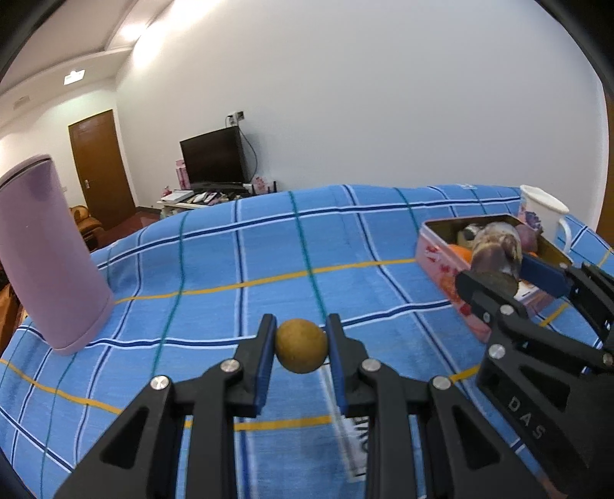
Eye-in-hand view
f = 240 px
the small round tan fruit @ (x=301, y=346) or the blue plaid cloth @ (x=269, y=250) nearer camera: The small round tan fruit
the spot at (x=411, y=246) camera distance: 27.9 cm
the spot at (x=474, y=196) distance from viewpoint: 30.4 cm
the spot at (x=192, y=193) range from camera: 193.2 cm
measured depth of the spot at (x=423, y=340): 16.6 cm
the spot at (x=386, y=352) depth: 16.4 cm
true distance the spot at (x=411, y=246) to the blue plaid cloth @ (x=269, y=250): 18.1 cm
